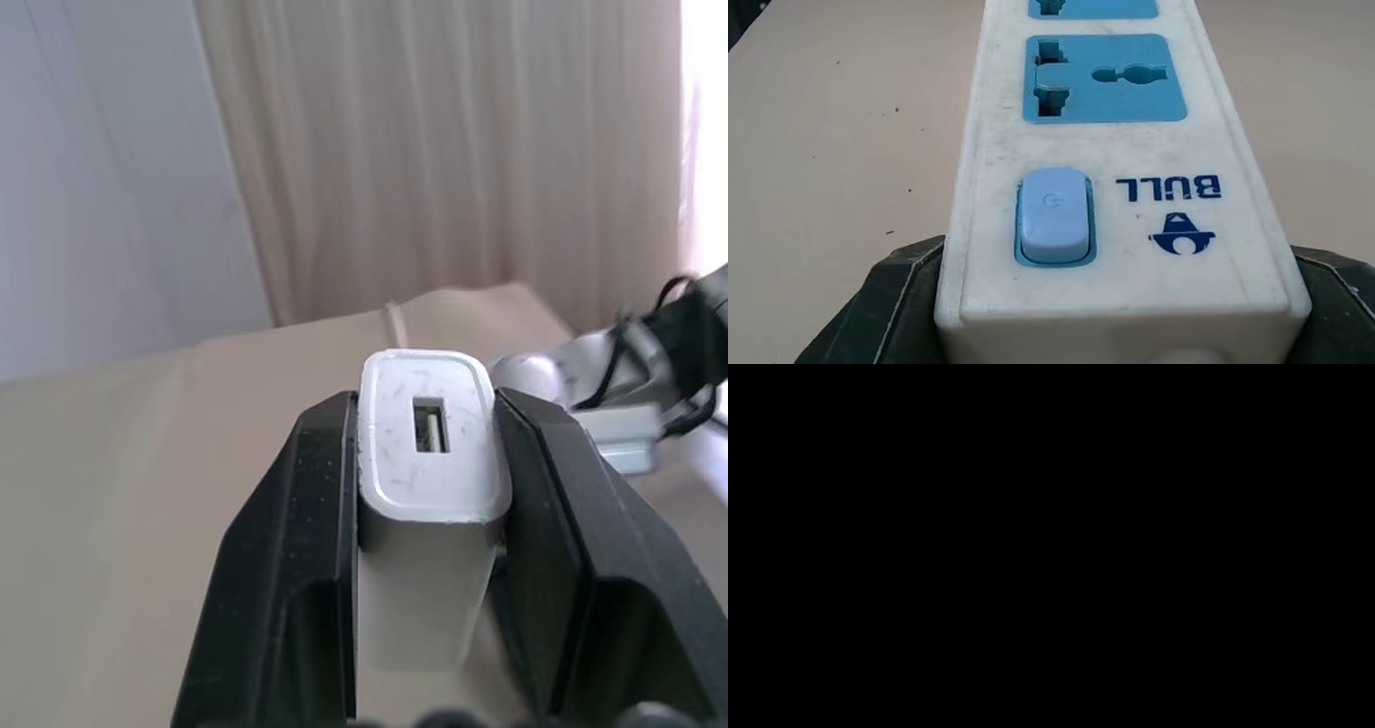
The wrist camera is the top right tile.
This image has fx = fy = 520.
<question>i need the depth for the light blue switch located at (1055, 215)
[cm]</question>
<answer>About 7.8 centimeters.</answer>
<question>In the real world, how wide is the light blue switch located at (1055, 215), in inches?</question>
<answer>Just about 0.4 inches.</answer>
